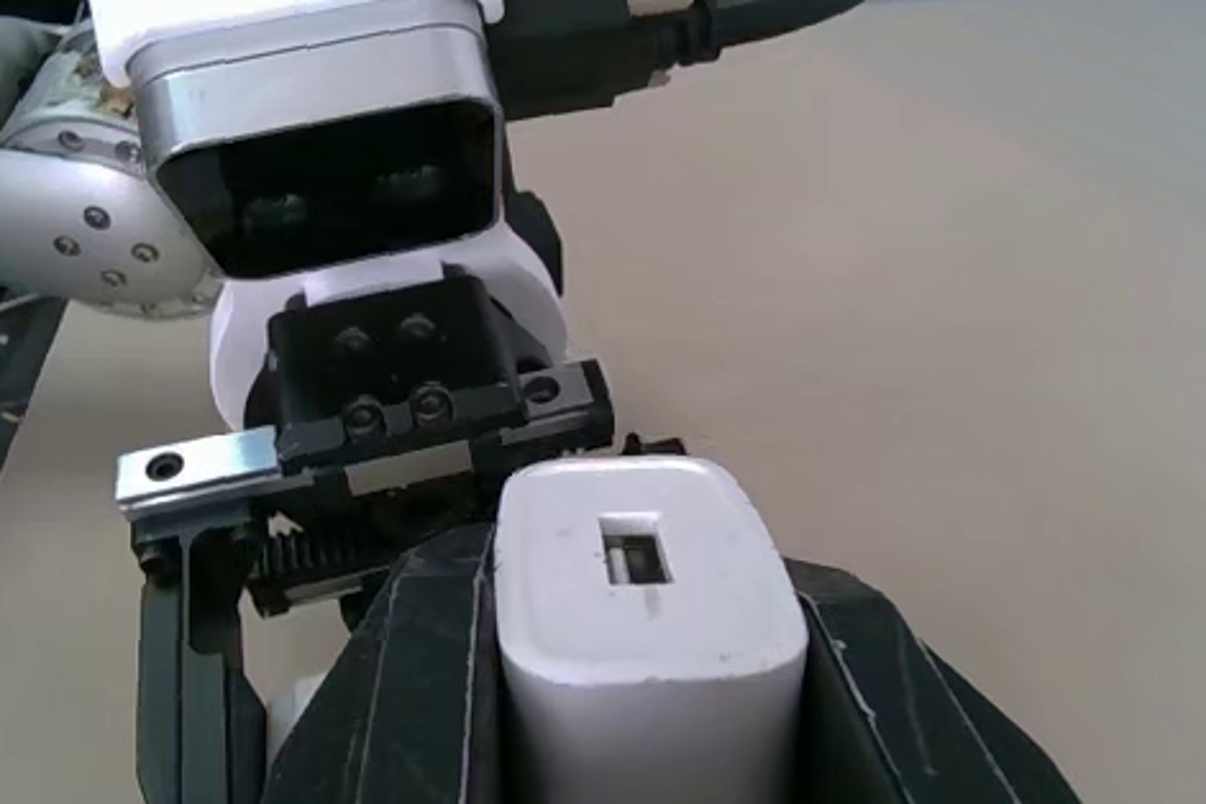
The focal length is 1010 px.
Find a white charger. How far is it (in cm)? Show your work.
Position in the image: (651, 636)
Opposite edges: (520, 763), (789, 755)
Size in the image = sqrt((789 - 520)^2 + (763 - 755)^2) = 269 px
Real size ≈ 1.9 cm
Depth = focal length * real size / size in the image = 1010 * 1.9 / 269 = 7.1 cm
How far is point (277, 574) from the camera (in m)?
0.151
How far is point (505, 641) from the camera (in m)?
0.071
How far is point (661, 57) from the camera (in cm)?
14.1
